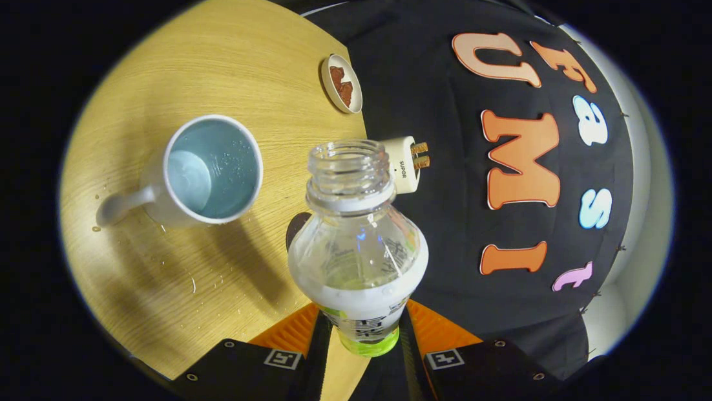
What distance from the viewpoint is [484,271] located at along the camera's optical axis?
0.657m

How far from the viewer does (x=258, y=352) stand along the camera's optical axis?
6.1cm

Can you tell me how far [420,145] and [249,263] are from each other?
47.5cm

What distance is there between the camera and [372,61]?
0.624 metres

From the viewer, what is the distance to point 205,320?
16.7 centimetres

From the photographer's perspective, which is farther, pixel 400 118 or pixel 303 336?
pixel 400 118

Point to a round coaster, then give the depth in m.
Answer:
(341, 83), 0.503 m

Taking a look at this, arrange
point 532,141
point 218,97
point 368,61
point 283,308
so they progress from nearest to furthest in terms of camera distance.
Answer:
1. point 218,97
2. point 283,308
3. point 532,141
4. point 368,61

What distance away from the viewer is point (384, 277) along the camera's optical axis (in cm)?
7.3

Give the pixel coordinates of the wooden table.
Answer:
(173,282)

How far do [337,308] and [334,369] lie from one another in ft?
1.722

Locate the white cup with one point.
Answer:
(206, 173)

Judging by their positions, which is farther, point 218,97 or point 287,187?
point 287,187

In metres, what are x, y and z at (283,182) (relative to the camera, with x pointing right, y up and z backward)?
(-0.121, 0.036, -0.337)

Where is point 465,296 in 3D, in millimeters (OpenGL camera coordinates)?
(451, -451, -706)

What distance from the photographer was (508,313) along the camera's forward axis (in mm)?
644

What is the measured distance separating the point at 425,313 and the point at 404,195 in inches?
24.43

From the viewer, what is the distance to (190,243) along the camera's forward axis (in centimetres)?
18.1

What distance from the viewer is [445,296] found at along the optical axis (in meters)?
0.740
